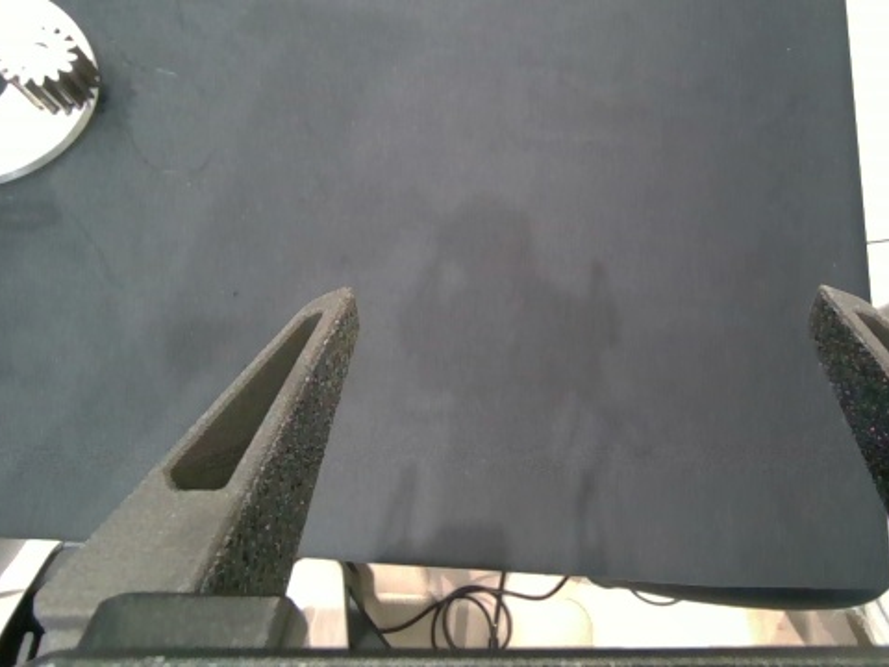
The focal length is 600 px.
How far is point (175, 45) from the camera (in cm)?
38.4
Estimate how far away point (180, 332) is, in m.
0.339
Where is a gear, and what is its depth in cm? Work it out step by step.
Pixel: (45, 65)
Edge pixels: (25, 94), (75, 44)
Apparent size = √((75 - 25)² + (94 - 44)²) = 71 px
Real size ≈ 4.1 cm
Depth = focal length × real size / apparent size = 600 × 4.1 / 71 = 34.6 cm
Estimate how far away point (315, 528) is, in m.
0.322
